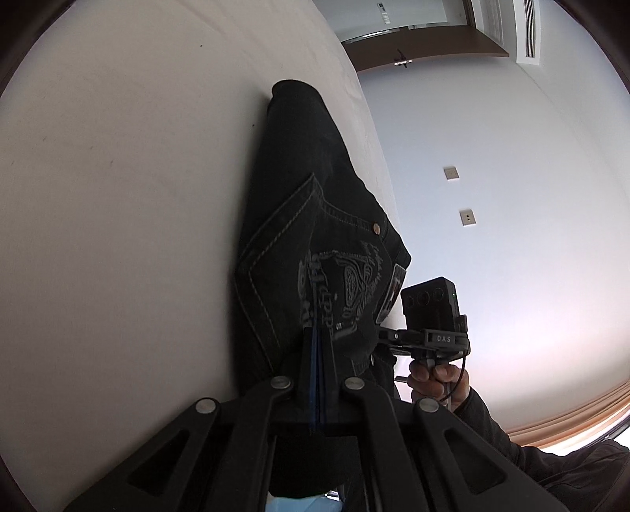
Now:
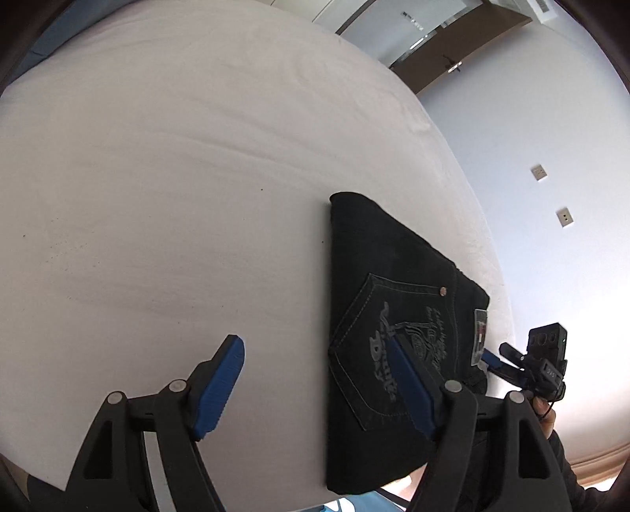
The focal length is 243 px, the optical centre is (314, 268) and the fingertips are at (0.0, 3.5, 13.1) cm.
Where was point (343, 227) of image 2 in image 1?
[284, 113]
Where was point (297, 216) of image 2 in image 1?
[236, 90]
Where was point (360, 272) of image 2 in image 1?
[298, 169]
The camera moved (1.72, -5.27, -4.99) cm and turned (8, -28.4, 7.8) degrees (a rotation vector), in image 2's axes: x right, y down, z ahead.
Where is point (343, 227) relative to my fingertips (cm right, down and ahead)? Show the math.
Match in image 1: (284, 113)
Lens distortion: too large to triangulate
Depth ≈ 20.3 cm
Right of the camera = (x - centre x) × depth / focal length = (343 - 314) × 20.3 / 243 = 2.4 cm
Down from the camera = (y - centre y) × depth / focal length = (227 - 268) × 20.3 / 243 = -3.4 cm
Offset = (right, down, depth) - fingertips = (2.4, -3.4, 20.3) - (0.0, 3.5, 13.1) = (2.4, -6.9, 7.2) cm
Between the fingers? no
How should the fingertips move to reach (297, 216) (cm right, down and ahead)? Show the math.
Match in image 1: (236, 90)
Lens distortion: too large to triangulate
Depth ≈ 20.6 cm
Right of the camera = (x - centre x) × depth / focal length = (297 - 314) × 20.6 / 243 = -1.4 cm
Down from the camera = (y - centre y) × depth / focal length = (216 - 268) × 20.6 / 243 = -4.4 cm
Offset = (right, down, depth) - fingertips = (-1.4, -4.4, 20.6) - (0.0, 3.5, 13.1) = (-1.4, -7.9, 7.5) cm
Between the fingers? no
